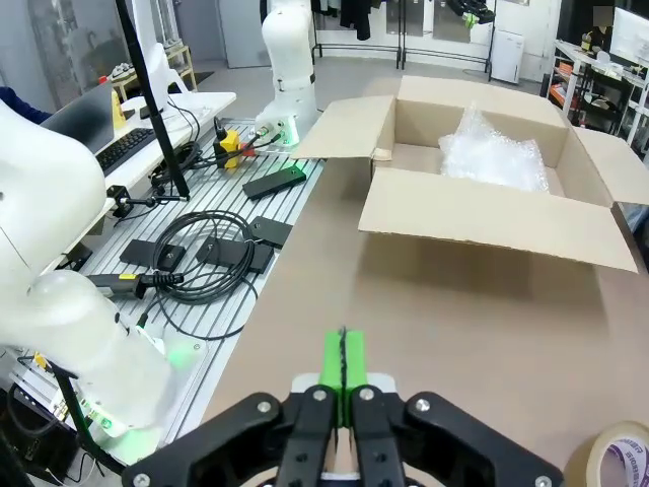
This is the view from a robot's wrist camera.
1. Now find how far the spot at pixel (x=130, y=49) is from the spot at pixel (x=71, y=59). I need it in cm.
305.0 cm
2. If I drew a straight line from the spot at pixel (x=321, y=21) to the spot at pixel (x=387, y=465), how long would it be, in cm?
471.3 cm
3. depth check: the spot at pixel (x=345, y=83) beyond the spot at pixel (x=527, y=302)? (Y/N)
Y
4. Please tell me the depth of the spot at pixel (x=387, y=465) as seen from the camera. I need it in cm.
7.3 cm
